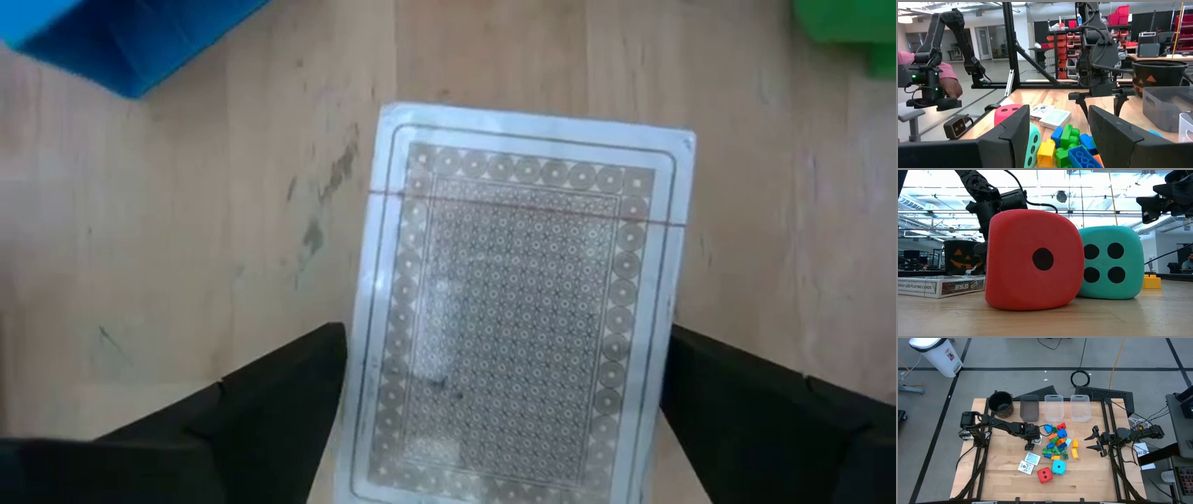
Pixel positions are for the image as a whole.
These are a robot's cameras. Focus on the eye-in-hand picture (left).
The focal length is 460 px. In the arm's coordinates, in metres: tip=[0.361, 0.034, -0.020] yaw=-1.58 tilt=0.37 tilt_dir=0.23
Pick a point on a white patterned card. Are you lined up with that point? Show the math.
White patterned card: pixel (521, 303)
Where the gripper would land: (493, 336)
Error right in the image: about 0.006 m
Error up in the image: about 0.009 m
Image right, in the arm's axes = (cos(yaw), sin(yaw)) = (cos(-1.58), sin(-1.58)) = (-0.009, -1.000)
Image up, in the arm's axes = (-sin(yaw), cos(yaw)) = (1.000, -0.009)
Move = error right * image right + error up * image up = 0.006 * (-0.009, -1.000) + 0.009 * (1.000, -0.009) = (0.009, -0.006) m
New position = tip + move = (0.361, 0.034) + (0.009, -0.006) = (0.370, 0.028) m
Length of the move = sqrt(0.009^2 + (-0.006)^2) = 0.011 m
Lined up (within 0.02 m)? 0.011 < 0.02, so yes
